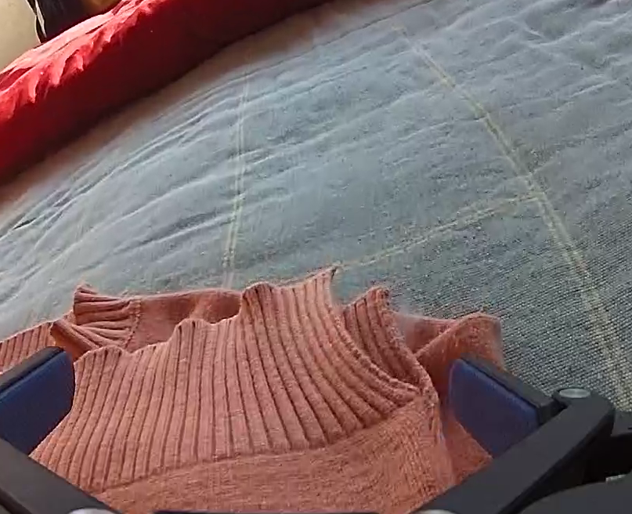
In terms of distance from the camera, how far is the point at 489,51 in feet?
1.25

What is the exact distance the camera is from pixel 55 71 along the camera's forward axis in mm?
700

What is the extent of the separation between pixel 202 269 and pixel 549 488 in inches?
10.48

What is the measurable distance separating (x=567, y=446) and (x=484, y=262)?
0.542 ft

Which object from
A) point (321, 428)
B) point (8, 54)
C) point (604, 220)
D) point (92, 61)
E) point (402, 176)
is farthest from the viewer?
point (8, 54)

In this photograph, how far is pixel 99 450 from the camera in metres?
0.20

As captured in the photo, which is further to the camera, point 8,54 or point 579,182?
point 8,54

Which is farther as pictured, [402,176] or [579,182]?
[402,176]

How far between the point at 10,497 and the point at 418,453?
12.4cm

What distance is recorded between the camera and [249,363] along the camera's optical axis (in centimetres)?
22.0

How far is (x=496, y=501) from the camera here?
64mm

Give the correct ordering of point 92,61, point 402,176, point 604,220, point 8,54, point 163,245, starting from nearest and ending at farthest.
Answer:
point 604,220
point 402,176
point 163,245
point 92,61
point 8,54

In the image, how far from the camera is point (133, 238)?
1.274ft

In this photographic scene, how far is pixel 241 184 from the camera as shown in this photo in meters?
0.38

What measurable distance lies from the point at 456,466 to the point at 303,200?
20.5 centimetres

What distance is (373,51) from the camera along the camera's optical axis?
0.47 m

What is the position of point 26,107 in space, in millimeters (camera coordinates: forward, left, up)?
(687, 381, 195)

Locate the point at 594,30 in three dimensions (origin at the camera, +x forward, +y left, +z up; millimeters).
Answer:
(341, -190, 147)

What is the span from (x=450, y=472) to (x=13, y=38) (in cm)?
266.7

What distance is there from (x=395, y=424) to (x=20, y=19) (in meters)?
2.61

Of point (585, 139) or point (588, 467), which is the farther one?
point (585, 139)

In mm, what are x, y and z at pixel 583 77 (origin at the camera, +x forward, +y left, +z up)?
(306, -159, 102)

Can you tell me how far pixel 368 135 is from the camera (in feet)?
1.19
